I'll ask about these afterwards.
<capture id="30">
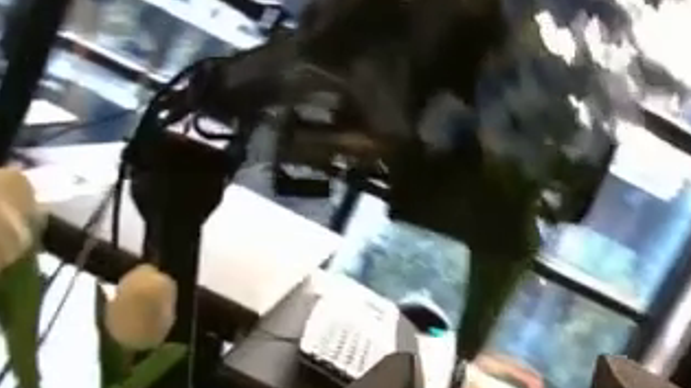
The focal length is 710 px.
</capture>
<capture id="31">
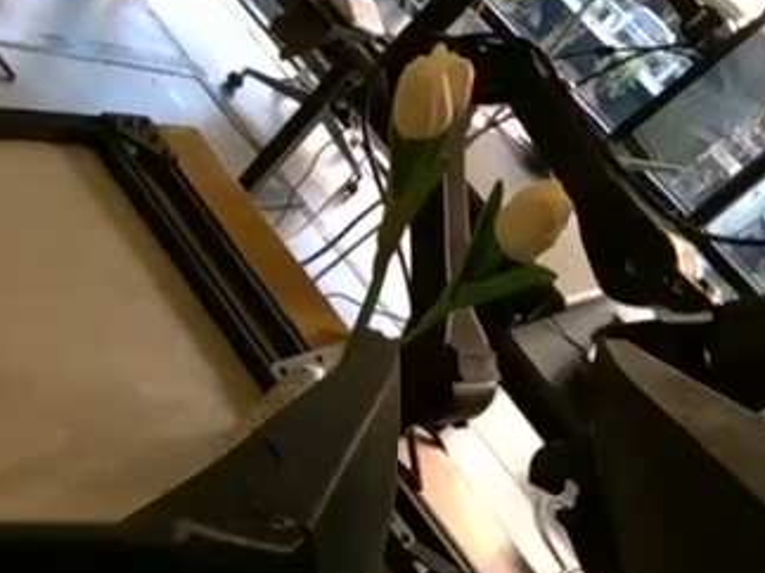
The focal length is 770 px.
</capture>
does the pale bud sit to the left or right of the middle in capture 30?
Left.
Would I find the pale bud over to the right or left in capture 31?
Right.
